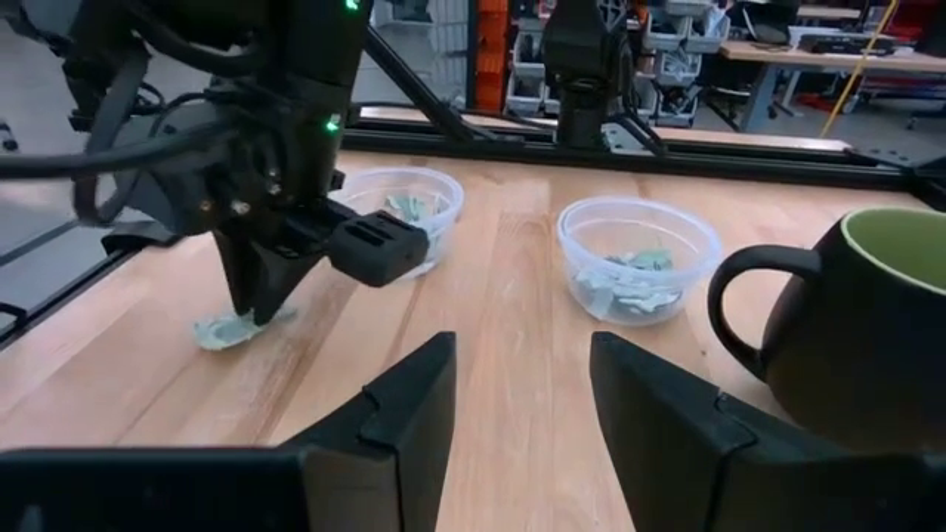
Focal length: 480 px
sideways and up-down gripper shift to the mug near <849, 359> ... right by 15 centimeters, then down by 5 centimeters
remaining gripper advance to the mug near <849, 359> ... 8 centimeters
